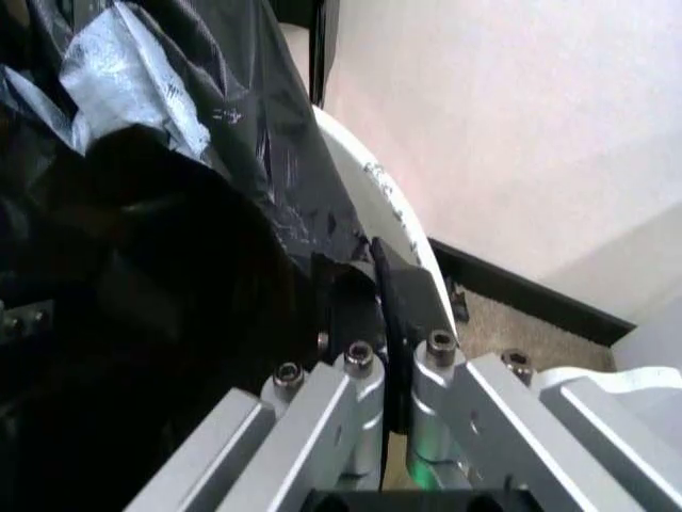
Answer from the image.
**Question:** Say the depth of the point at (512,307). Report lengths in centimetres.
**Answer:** about 58.5 centimetres

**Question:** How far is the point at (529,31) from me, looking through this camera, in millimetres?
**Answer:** about 350 millimetres

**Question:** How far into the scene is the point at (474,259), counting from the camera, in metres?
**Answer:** about 0.544 metres

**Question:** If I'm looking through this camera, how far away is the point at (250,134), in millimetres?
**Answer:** about 125 millimetres

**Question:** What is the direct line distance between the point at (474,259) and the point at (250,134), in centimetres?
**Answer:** about 48.7 centimetres

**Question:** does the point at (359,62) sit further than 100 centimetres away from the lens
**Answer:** no

